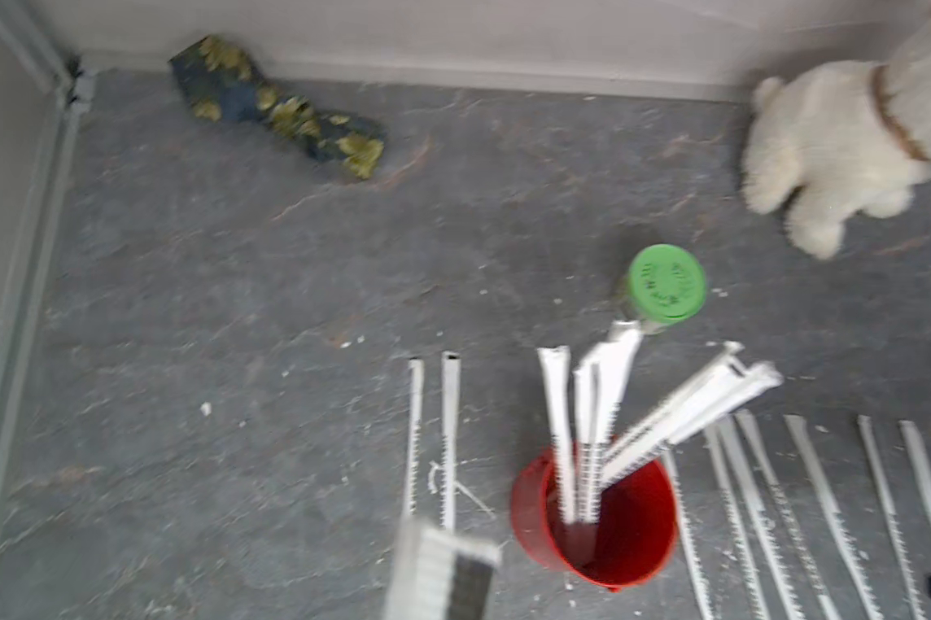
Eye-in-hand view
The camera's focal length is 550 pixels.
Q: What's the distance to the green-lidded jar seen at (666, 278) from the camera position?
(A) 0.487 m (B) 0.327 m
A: (A)
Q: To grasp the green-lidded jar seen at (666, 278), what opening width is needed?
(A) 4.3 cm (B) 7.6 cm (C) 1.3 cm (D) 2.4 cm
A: (B)
